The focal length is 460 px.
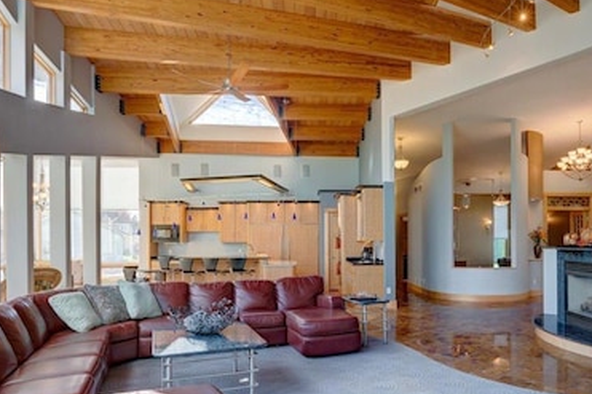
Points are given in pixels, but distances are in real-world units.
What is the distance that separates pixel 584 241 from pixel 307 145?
7.64m

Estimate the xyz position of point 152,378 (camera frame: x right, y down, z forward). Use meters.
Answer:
(-1.30, 1.70, 4.27)

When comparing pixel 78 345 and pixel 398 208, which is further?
pixel 398 208

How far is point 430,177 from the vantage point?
10106mm

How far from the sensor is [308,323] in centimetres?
489

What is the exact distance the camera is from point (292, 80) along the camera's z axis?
8.26 m

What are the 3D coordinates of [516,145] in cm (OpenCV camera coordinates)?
(432, -98, 854)

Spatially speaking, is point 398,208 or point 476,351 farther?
point 398,208

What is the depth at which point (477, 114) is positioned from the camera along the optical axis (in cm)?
851

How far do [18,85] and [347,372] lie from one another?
4843 mm

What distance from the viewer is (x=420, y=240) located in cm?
1068

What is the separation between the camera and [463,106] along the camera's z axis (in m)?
8.10

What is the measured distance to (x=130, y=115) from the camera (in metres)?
10.3

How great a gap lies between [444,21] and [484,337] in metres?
4.22

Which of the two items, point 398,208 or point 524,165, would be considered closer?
point 524,165

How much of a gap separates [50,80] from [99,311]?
12.3 feet

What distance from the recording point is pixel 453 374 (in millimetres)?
4068

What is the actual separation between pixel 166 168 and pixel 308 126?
3682 mm

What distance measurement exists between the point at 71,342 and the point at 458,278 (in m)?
6.94

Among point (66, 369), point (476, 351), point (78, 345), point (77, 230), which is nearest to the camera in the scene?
point (66, 369)

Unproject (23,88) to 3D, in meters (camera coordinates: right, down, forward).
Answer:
(-3.01, -1.18, 5.69)

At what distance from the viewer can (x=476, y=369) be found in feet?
13.8

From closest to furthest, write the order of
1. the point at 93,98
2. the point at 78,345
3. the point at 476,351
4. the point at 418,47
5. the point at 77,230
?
1. the point at 78,345
2. the point at 476,351
3. the point at 418,47
4. the point at 93,98
5. the point at 77,230
